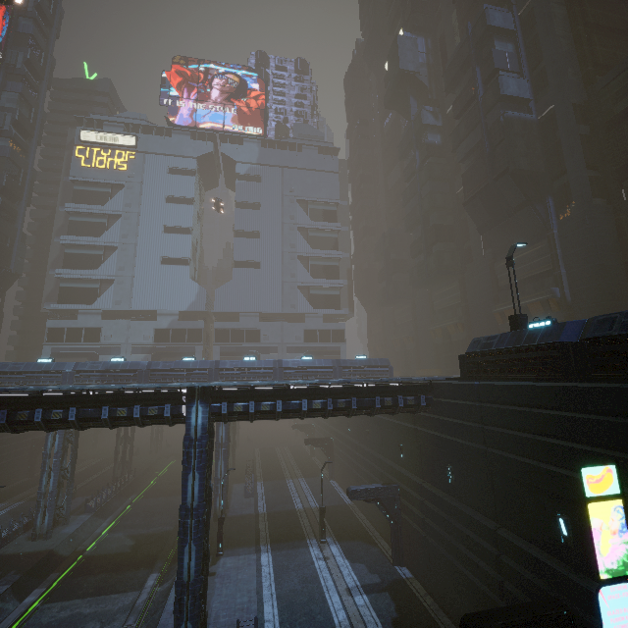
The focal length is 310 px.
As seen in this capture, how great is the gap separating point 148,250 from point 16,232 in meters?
19.9

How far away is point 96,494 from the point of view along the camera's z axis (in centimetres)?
3234

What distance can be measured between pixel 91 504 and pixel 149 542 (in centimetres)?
882

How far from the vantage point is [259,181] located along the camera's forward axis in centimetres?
6266

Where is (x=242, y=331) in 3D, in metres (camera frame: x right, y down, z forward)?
(-12.74, 3.08, 56.25)

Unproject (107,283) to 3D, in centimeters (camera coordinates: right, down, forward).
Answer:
(-3536, -529, 5375)

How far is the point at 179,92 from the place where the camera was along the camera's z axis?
6269 cm

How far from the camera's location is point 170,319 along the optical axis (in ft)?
177

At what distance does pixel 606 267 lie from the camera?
2341 centimetres

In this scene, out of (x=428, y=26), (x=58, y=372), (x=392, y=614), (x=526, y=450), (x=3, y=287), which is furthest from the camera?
(x=3, y=287)

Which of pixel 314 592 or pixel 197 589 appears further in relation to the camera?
pixel 314 592

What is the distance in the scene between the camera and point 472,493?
48.5ft

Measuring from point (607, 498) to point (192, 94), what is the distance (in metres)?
80.3

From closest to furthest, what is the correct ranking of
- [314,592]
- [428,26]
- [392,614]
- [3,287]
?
[392,614] < [314,592] < [428,26] < [3,287]

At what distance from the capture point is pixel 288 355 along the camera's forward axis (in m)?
56.8

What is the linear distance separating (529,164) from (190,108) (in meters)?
62.3

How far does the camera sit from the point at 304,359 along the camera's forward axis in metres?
31.9

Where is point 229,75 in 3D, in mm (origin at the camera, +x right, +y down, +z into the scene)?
(-17756, -49984, 65688)

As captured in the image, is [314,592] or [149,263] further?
[149,263]

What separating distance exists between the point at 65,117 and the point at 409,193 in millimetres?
80760

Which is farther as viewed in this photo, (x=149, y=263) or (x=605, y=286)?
(x=149, y=263)

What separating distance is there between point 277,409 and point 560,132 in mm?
32226

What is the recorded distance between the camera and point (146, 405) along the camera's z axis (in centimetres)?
1548
